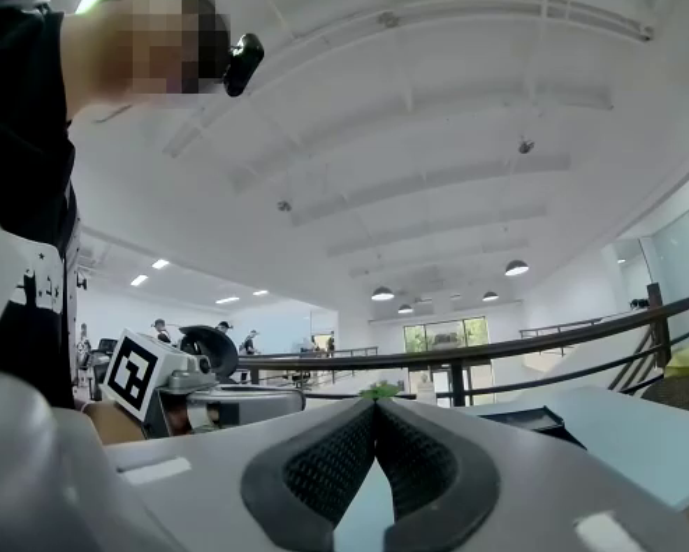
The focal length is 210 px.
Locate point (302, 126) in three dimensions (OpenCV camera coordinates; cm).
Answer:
(-57.4, -188.9, 241.7)

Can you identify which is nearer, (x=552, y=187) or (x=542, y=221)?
(x=552, y=187)

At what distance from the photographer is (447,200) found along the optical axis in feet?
12.367

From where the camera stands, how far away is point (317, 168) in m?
3.173

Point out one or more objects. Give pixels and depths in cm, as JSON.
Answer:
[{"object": "low dark slab", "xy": [544, 419], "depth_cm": 33.7}]

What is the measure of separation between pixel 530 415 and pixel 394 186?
3.801 meters

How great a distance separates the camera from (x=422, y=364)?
101.6cm

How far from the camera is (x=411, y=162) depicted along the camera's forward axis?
3.040m

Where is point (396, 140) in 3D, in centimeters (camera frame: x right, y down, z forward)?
(67.5, -192.9, 266.9)

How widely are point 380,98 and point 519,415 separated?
9.839ft

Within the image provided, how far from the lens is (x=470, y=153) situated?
106.77 inches

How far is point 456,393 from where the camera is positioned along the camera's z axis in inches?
35.24

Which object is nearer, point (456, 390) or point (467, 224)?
point (456, 390)

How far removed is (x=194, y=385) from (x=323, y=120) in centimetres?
299.0

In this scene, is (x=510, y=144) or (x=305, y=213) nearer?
(x=510, y=144)

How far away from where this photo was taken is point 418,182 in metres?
3.440

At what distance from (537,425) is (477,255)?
584.1cm

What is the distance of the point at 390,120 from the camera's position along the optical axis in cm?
233.6
